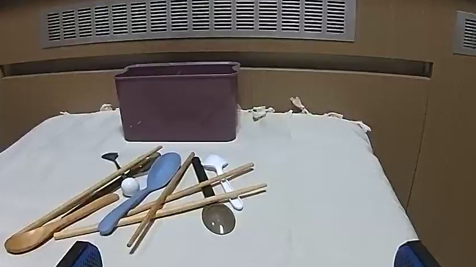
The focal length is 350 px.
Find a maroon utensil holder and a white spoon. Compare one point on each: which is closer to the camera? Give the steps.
Maroon utensil holder: pixel (169, 102), depth: about 50.6 cm
White spoon: pixel (216, 163), depth: about 45.1 cm
Compare the depths: 45.1 < 50.6
Answer: white spoon
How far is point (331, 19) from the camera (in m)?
0.545
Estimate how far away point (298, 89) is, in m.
0.597
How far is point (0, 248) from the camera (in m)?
0.278
